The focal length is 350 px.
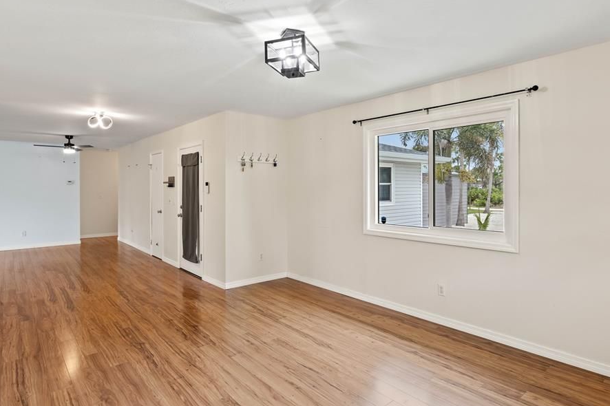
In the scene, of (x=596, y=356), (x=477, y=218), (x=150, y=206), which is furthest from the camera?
(x=150, y=206)

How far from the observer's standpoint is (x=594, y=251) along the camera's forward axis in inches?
103

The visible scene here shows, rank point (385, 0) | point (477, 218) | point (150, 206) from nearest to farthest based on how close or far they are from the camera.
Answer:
point (385, 0) → point (477, 218) → point (150, 206)

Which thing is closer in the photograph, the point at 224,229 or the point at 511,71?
the point at 511,71

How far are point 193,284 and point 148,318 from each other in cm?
137

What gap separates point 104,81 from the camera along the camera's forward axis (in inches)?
138

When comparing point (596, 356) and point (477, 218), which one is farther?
point (477, 218)

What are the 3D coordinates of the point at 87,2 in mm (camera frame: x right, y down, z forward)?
(-1237, -1147, 2029)

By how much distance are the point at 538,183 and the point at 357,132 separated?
2.14 m

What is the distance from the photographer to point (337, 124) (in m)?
4.72

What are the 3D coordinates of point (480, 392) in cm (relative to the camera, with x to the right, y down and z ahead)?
(121, 131, 242)

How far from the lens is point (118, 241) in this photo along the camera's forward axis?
9.49 m

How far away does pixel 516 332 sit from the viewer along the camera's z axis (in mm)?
3040

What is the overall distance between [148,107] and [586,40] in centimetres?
463

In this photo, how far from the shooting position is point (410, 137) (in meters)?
3.97

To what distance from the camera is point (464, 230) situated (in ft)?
11.4

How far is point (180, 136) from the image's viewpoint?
6162 mm

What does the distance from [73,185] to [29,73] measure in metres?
6.56

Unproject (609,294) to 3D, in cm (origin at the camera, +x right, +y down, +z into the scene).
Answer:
(227, 68, 255)

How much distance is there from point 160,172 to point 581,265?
21.9 ft

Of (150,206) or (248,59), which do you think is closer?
(248,59)

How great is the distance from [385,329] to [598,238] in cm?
196

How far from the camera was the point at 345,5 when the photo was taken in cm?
203
